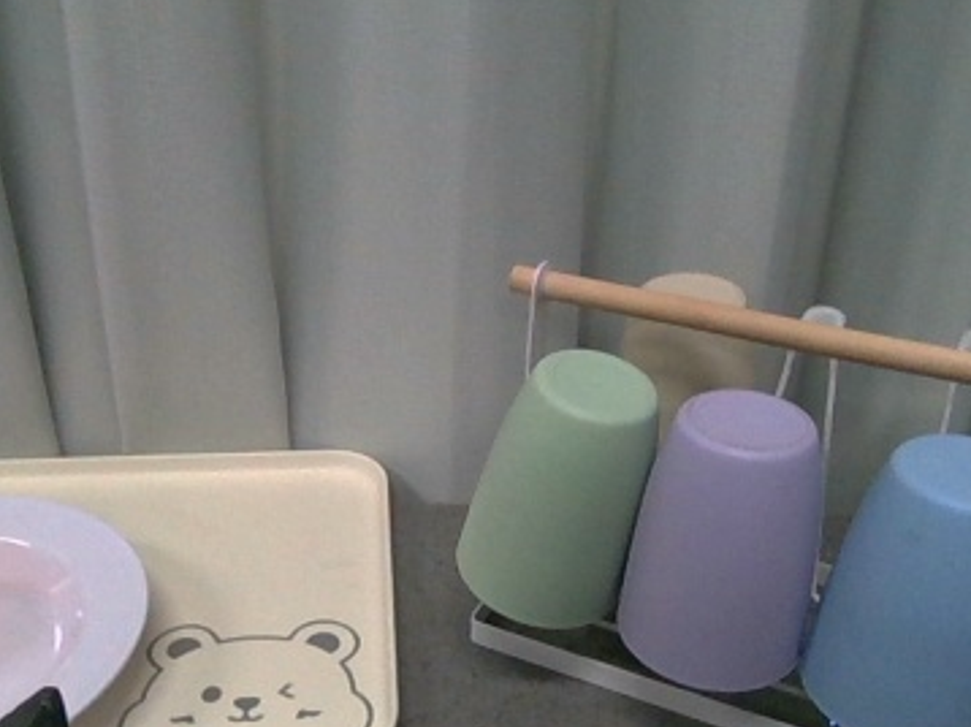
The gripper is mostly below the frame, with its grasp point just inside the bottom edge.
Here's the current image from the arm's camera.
Which way and how far, on each of its three axes, should the hand travel to reach the dish rack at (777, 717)? (in centimetres)

Right 15 centimeters, down 26 centimeters, forward 28 centimeters.

